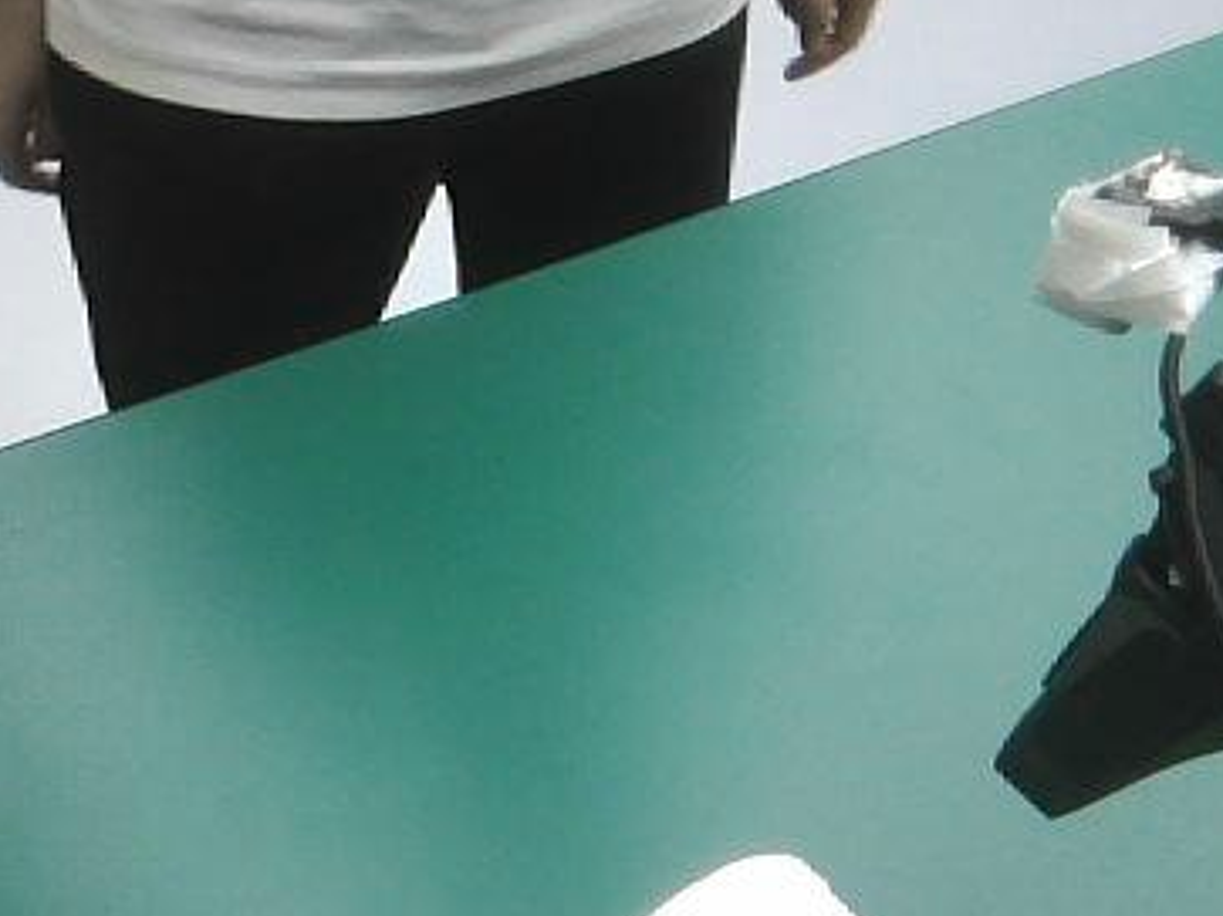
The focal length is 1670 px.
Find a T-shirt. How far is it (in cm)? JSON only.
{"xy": [228, 15], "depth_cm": 74.7}
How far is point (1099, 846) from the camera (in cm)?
59.7
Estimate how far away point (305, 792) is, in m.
0.62
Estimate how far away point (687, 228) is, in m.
0.83
